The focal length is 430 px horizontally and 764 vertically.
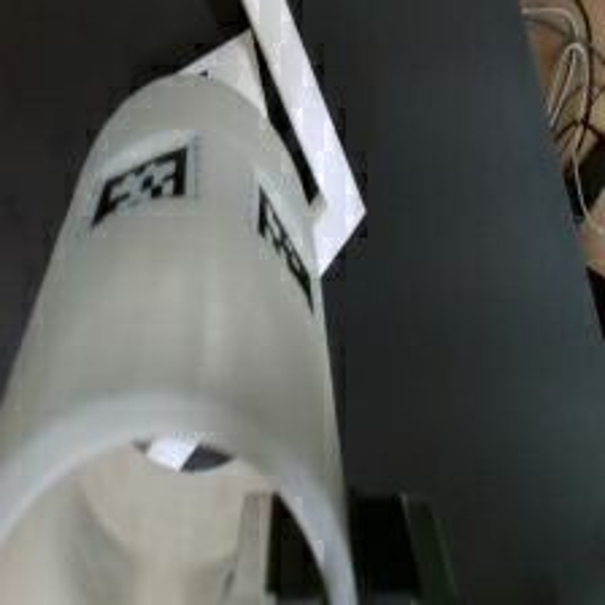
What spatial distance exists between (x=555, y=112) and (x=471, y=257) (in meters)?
1.069

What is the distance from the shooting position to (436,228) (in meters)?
0.341

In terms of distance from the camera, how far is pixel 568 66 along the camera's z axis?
119.5 centimetres

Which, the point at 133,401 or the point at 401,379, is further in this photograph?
the point at 401,379

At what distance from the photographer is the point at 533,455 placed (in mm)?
403

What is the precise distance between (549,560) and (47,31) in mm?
503

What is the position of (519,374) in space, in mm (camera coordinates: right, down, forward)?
(190, 38, 383)

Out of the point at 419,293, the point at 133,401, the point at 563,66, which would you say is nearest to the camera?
the point at 133,401

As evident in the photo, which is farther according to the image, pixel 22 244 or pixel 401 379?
pixel 401 379

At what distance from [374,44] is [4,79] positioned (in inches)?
9.52

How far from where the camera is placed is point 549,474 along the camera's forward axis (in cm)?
41.1

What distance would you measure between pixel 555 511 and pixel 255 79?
371 mm

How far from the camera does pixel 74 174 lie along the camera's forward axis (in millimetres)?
283

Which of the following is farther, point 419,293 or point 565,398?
point 565,398

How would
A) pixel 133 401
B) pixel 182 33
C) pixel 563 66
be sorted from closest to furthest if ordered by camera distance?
pixel 133 401
pixel 182 33
pixel 563 66

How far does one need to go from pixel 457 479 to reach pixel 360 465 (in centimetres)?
9.5

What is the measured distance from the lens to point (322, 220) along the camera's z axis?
0.289 m

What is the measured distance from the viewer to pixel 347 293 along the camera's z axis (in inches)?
13.24

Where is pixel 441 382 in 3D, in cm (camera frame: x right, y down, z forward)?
(11.6, 4.1, 36.8)

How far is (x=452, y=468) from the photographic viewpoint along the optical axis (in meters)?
0.388

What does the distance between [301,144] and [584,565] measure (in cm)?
40.0

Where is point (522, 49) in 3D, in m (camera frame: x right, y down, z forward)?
(0.165, -0.107, 0.328)

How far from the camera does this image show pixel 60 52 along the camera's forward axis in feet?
0.883
